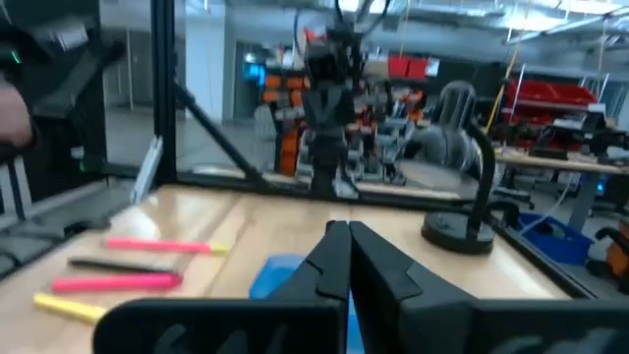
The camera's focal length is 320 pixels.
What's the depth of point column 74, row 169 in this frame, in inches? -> 28.2 in.
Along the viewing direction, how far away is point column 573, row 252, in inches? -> 89.3 in.
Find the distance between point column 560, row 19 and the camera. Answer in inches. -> 159.2 in.
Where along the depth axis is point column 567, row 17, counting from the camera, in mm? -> 4015 mm.
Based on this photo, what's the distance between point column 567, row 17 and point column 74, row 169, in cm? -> 538.8 cm.
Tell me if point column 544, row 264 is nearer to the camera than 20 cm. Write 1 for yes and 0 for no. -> 0
